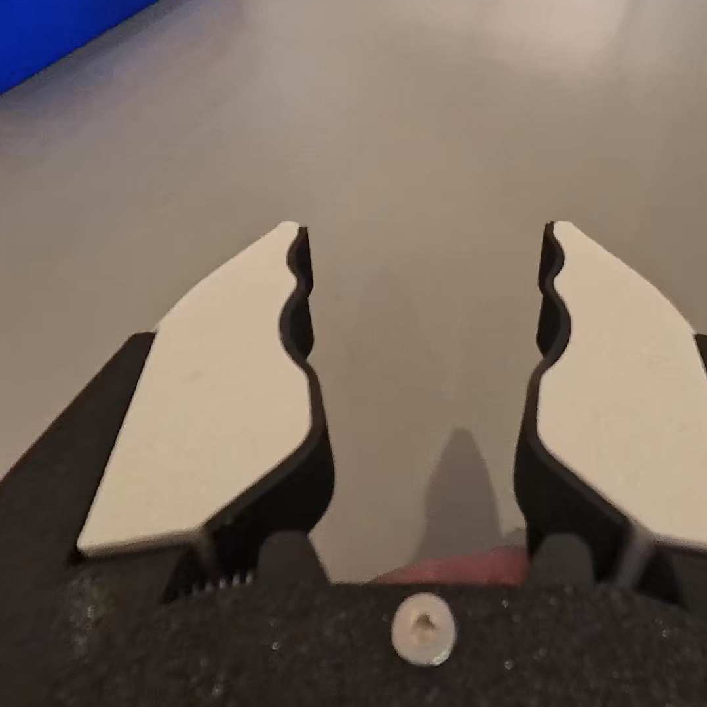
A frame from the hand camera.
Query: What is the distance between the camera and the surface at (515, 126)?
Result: ~27.7 centimetres
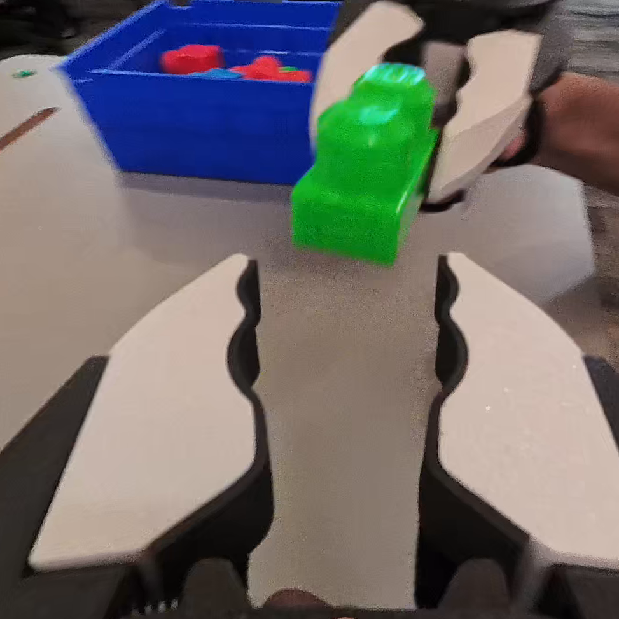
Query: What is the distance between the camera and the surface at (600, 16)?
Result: ~291.7 centimetres
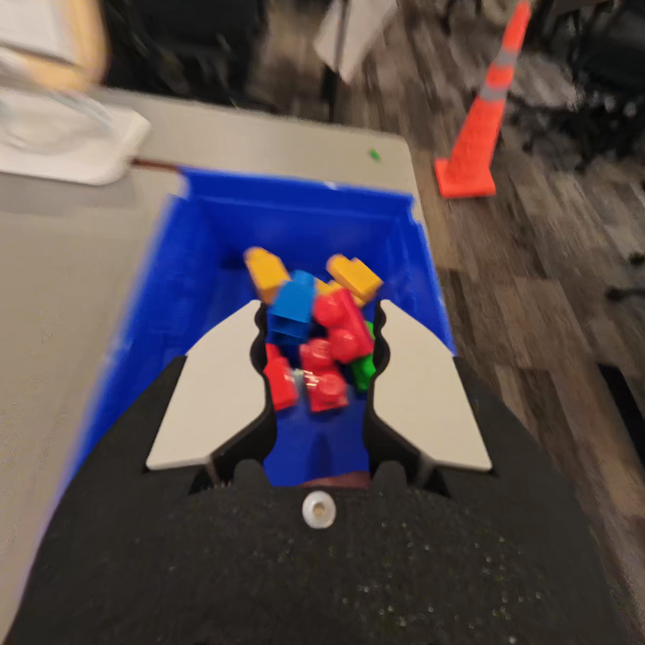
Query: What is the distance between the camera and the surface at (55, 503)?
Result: ~20.1 centimetres
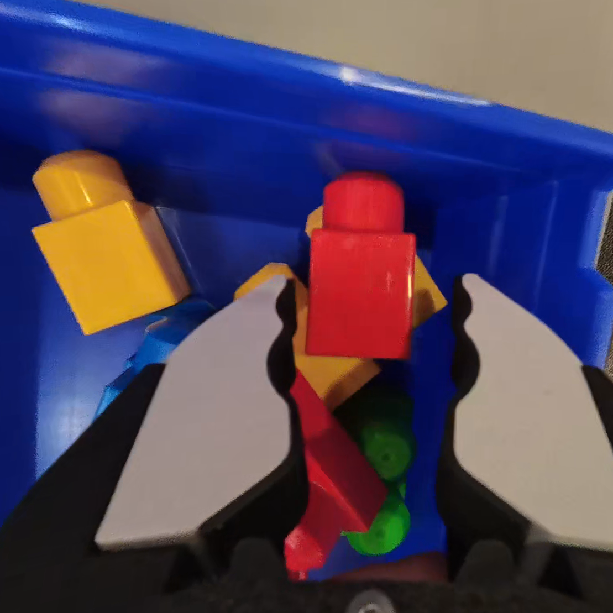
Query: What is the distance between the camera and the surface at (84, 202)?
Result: ~16.1 centimetres
